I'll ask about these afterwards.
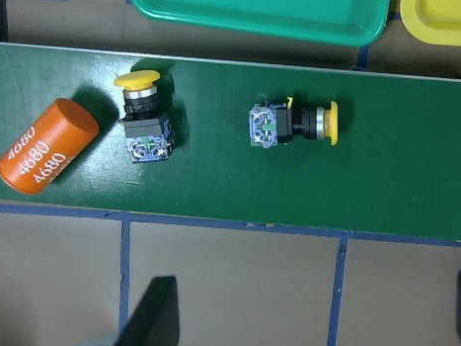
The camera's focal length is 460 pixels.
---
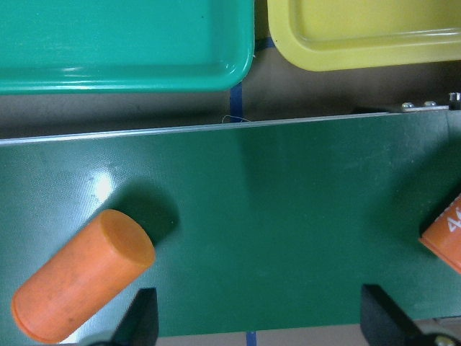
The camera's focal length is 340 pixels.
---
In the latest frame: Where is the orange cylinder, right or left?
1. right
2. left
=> 2
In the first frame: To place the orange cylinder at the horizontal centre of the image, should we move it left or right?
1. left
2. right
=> 2
